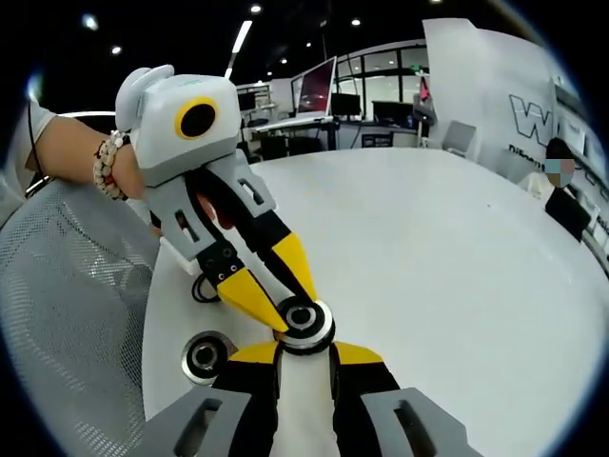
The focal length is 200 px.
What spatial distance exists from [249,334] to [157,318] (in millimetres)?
98

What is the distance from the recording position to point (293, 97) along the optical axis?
4501mm

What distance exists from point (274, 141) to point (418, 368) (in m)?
3.760

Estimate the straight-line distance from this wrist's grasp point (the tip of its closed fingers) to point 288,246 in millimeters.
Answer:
62

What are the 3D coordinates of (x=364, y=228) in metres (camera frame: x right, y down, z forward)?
(0.072, -0.016, 0.242)

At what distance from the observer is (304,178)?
40.2cm

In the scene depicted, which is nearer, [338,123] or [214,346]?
[214,346]

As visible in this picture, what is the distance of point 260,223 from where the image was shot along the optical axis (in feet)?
0.436

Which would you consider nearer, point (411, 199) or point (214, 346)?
point (214, 346)

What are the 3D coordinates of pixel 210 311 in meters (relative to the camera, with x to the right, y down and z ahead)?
(-0.082, 0.060, 0.152)

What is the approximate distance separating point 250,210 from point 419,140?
2493 millimetres

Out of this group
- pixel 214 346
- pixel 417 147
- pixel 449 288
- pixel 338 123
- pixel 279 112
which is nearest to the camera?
pixel 214 346

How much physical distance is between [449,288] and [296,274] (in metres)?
0.149

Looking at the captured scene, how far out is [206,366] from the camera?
9.6cm

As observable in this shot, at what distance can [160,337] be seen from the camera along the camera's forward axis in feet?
0.412

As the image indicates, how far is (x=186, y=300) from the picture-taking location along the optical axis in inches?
6.34

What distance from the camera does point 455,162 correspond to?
62.3 cm

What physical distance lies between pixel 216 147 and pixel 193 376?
150 mm

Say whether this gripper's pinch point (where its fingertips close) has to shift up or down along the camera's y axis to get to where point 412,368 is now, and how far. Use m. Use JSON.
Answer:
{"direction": "down", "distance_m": 0.026}

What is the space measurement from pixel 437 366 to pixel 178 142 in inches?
8.61

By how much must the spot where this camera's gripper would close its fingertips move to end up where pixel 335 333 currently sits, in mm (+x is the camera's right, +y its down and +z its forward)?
(17, 5, 10)

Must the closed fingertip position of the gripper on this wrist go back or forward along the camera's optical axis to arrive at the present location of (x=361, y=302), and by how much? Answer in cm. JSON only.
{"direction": "forward", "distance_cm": 3.1}

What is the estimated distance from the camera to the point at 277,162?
535 mm

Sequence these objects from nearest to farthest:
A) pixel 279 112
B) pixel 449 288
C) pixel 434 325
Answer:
pixel 434 325, pixel 449 288, pixel 279 112

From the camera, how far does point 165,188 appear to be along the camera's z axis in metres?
0.106

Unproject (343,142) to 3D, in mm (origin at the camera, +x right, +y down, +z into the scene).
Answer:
(386, -1028, 1878)

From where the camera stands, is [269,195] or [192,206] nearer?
[192,206]
